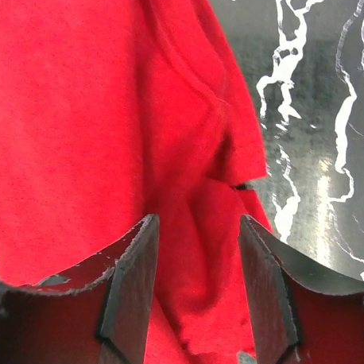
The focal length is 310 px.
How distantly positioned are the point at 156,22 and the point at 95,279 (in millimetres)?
148

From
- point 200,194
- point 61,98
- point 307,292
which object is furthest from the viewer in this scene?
point 200,194

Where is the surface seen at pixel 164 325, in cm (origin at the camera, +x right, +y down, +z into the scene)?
(-1.0, 8.2, 17.7)

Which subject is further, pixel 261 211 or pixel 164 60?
pixel 261 211

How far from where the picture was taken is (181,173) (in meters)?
0.186

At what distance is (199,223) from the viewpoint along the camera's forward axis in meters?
0.190

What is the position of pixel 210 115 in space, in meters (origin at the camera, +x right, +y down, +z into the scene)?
(0.017, -0.039, 0.180)

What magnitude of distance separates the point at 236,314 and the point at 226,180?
82 mm

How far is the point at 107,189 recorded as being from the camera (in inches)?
6.72

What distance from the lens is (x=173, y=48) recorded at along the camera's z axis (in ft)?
0.576

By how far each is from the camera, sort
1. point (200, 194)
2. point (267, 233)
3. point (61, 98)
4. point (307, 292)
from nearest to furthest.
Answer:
point (307, 292), point (267, 233), point (61, 98), point (200, 194)

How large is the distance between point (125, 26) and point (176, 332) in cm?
17.6

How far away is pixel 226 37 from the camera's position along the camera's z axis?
0.613 ft

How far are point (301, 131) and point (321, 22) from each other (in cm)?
6.7

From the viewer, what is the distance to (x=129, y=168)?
0.172 metres

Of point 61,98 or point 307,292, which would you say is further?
point 61,98

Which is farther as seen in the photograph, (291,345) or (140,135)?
(140,135)

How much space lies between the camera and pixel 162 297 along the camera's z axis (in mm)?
180

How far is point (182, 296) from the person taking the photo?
181 mm

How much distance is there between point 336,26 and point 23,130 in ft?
0.632

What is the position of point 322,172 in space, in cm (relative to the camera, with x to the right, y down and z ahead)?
(9.3, -0.7, 20.0)

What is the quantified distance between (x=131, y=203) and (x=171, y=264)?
43mm

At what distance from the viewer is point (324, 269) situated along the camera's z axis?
81mm
